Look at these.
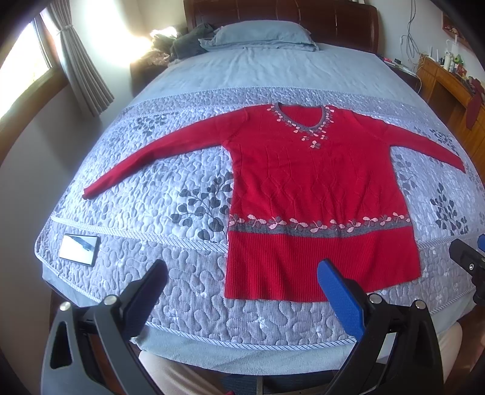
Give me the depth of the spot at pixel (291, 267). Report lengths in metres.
0.269

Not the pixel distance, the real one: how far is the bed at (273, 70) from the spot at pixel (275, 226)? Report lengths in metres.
0.808

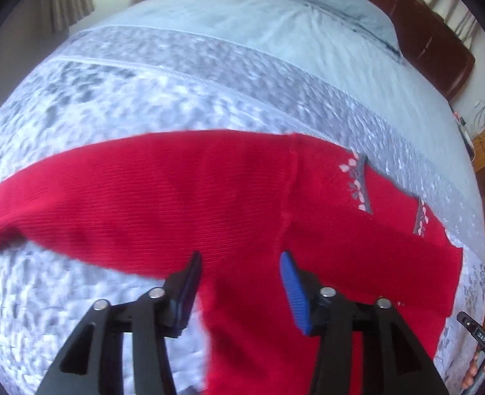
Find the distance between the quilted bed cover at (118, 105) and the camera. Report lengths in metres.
0.184

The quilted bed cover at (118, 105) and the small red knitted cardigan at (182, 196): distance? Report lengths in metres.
0.148

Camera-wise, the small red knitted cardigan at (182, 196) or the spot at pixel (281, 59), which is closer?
small red knitted cardigan at (182, 196)

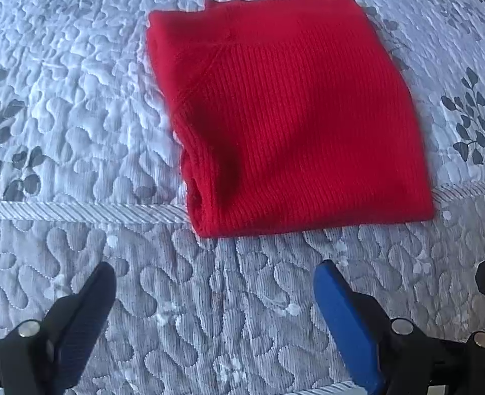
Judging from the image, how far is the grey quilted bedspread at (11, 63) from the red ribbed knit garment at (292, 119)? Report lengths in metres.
0.316

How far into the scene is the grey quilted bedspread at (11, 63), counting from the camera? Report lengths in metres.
0.259

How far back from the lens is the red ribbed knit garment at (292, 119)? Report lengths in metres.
0.227

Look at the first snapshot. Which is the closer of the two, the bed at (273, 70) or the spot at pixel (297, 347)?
spot at pixel (297, 347)

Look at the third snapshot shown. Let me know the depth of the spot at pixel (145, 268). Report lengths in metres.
0.215

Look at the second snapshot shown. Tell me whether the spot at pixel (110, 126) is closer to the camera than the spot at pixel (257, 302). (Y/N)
N.

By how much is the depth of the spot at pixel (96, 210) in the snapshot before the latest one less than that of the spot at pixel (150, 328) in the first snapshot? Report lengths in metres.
0.100

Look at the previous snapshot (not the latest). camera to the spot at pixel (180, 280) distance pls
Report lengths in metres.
0.085

